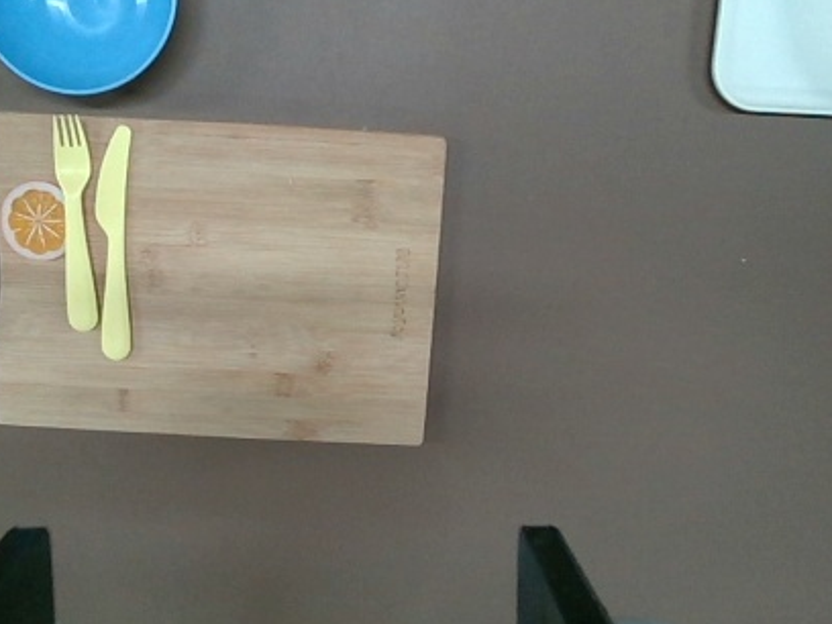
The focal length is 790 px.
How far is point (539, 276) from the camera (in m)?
0.607
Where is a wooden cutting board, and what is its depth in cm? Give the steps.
Position in the image: (282, 245)
Edges: (1, 268), (435, 291)
Size in the image = √((435 - 1)² + (291 - 268)²) = 435 px
Physical size ≈ 32.3 cm
Depth = focal length · physical size / size in the image = 790 · 32.3 / 435 = 58.7 cm
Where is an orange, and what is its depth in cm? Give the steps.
Position in the image: (33, 206)
Edges: (32, 182), (32, 260)
Size in the image = 260 - 182 = 78 px
Physical size ≈ 5.7 cm
Depth = focal length · physical size / size in the image = 790 · 5.7 / 78 = 57.7 cm
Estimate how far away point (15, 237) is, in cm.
57.9
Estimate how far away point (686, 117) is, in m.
0.591
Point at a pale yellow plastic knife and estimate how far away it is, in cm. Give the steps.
Position in the image: (111, 196)
Edges: (113, 135), (113, 359)
Size in the image = 359 - 135 = 224 px
Physical size ≈ 16.7 cm
Depth = focal length · physical size / size in the image = 790 · 16.7 / 224 = 58.9 cm
